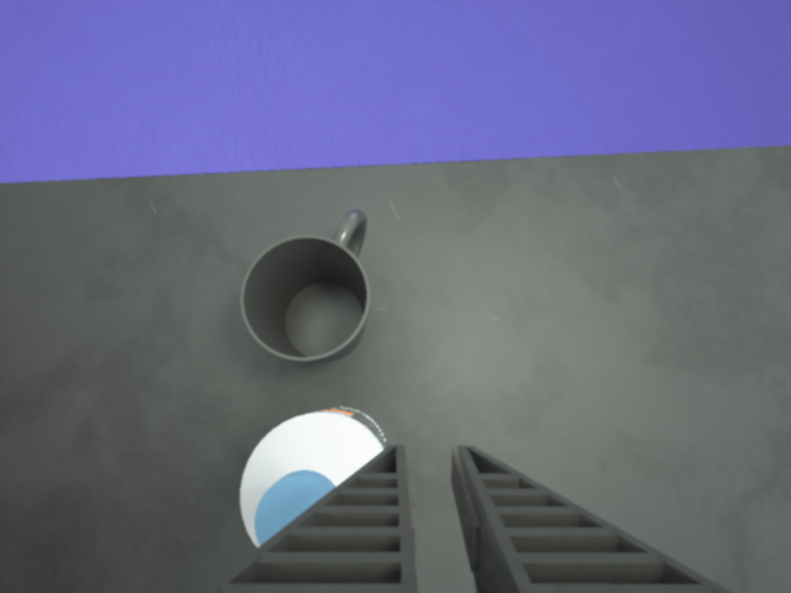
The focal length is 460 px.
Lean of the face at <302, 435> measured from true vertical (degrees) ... 34
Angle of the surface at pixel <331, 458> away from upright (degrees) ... 34
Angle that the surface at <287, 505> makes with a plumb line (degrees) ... 90
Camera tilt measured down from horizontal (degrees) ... 78
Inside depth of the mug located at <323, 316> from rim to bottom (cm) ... 8.6
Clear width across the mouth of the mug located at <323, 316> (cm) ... 6.8
